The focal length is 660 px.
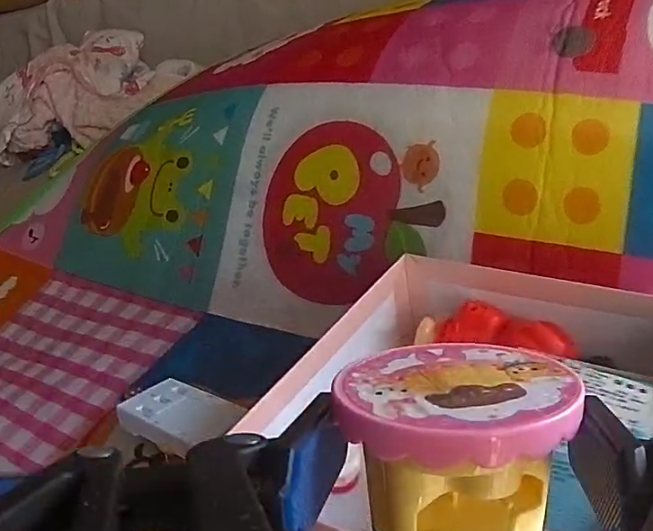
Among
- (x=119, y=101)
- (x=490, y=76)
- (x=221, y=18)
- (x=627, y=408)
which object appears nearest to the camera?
(x=627, y=408)

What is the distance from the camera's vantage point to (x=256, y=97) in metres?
0.55

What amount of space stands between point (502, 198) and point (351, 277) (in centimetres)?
12.3

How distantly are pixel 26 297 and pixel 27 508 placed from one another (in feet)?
1.90

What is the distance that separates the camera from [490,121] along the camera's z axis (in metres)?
0.43

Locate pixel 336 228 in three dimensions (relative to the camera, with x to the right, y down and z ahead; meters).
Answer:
(0.007, -0.027, 0.488)

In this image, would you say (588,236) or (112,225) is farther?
(112,225)

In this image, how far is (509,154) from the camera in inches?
16.53

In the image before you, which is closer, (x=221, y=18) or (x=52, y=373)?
(x=52, y=373)

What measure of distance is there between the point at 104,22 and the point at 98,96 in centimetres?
39.2

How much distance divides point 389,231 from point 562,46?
6.88 inches

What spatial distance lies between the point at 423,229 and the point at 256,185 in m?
0.14

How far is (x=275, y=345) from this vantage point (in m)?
0.48

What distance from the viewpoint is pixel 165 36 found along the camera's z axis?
1333 millimetres

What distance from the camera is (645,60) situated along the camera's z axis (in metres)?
0.38

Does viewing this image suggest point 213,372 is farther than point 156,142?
No

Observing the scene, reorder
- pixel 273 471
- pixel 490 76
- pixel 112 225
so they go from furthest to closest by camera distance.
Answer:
pixel 112 225
pixel 490 76
pixel 273 471

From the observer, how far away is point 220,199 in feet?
1.77

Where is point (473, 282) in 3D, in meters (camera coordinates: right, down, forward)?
(0.086, 0.010, 0.390)

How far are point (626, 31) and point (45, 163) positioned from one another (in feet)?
3.55

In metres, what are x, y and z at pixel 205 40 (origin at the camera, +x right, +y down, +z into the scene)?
(-0.253, -0.440, 1.278)

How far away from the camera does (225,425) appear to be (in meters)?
0.38

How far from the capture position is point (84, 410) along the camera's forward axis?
446 millimetres
